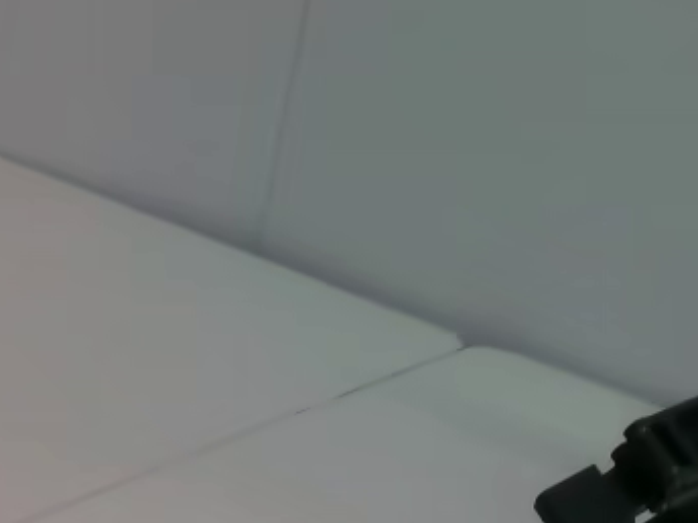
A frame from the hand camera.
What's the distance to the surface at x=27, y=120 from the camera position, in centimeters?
105.3 cm

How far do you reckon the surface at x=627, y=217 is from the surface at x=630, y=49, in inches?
4.4 in

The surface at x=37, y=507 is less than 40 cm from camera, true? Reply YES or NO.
NO

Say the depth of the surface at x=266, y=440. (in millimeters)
626 mm

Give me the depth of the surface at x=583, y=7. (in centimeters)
80.2 cm

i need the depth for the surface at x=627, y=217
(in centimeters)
80.7 cm

